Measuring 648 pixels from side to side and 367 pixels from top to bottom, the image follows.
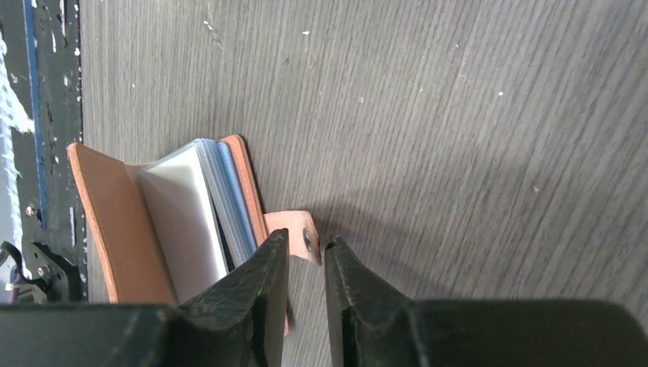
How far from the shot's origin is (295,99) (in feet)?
0.543

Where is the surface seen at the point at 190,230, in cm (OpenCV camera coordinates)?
(-6.8, 2.4, 19.1)

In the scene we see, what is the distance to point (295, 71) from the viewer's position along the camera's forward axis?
162 mm

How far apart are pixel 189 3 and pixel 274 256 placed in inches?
5.53

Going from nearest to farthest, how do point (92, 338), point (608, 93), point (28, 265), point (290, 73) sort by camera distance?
point (92, 338), point (608, 93), point (290, 73), point (28, 265)

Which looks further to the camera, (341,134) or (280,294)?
(341,134)

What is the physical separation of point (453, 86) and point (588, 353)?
0.367ft

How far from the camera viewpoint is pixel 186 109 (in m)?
0.203

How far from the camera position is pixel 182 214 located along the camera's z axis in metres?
0.193

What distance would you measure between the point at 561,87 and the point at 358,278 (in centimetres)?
8.3

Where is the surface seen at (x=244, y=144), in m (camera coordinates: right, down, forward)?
(-0.039, -0.019, 0.186)

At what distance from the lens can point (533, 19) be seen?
4.55 inches

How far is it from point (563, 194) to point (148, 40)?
20.8cm

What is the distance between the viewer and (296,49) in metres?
0.160

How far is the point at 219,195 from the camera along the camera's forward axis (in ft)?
0.597

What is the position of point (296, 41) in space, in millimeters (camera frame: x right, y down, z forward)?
(-11, -59, 159)

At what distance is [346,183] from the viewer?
161 mm

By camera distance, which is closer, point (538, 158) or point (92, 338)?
point (92, 338)

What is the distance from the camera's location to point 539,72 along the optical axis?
0.385ft

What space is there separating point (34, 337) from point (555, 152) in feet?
0.434

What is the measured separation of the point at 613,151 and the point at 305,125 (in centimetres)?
10.7

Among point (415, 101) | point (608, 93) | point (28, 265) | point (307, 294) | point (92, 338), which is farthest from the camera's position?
point (28, 265)

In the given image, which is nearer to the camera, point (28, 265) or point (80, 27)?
point (80, 27)
